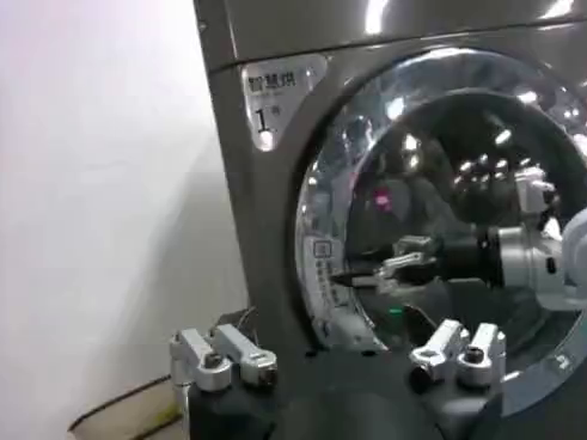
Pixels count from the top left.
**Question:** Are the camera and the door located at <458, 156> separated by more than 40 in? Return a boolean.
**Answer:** false

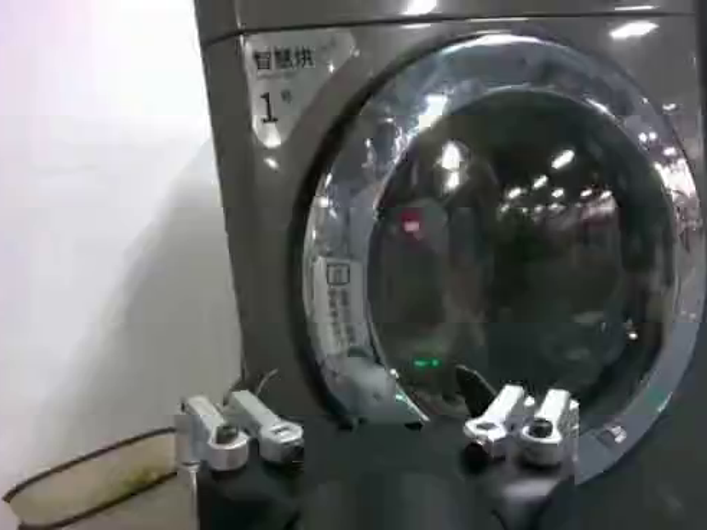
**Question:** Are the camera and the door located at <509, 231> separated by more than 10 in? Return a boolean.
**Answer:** true

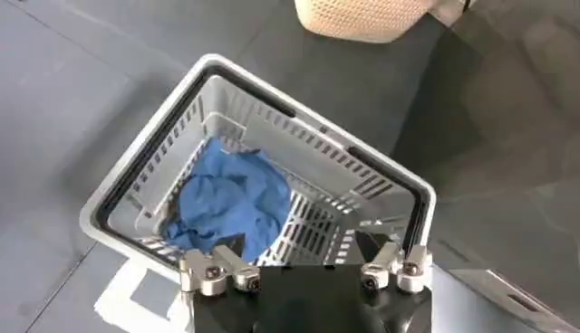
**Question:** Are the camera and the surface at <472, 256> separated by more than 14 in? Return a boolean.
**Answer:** true

